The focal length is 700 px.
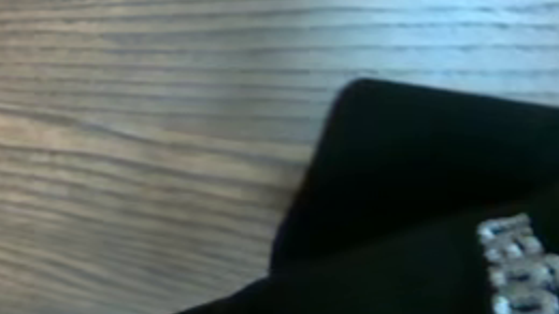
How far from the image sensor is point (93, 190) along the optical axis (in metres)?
0.248

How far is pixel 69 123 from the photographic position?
24.6 centimetres

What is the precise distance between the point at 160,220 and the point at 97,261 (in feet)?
0.094

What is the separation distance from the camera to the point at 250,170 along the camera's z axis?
9.72 inches

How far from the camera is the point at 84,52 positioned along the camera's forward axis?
0.243 metres

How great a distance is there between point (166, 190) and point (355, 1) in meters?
0.092

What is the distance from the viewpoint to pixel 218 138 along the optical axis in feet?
0.806

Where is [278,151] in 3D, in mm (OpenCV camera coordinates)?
(-1, -2, 246)

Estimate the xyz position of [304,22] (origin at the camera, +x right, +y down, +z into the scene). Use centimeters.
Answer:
(0.7, -4.5, 24.1)

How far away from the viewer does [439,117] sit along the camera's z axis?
242 mm

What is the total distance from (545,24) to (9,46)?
0.597 feet

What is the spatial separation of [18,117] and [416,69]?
141mm

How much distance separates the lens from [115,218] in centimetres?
24.9

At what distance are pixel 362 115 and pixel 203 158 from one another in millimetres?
56

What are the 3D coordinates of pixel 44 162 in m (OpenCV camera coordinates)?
(-0.087, 0.002, 0.248)

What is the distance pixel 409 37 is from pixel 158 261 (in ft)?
0.382

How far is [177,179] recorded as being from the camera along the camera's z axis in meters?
0.248

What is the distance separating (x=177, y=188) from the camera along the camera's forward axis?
0.248 meters
